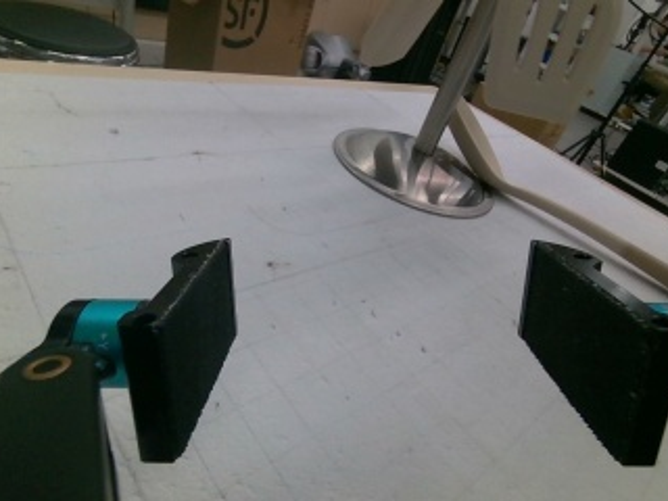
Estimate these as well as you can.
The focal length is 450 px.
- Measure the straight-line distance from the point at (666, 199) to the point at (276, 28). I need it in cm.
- Approx. 229.9 cm
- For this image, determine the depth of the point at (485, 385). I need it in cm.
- Approx. 22.1 cm
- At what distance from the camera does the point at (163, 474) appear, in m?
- Approx. 0.143 m
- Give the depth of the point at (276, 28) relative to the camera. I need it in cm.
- Approx. 179.2 cm
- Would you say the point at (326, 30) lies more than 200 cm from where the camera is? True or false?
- True
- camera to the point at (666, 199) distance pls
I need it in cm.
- Approx. 251.7 cm
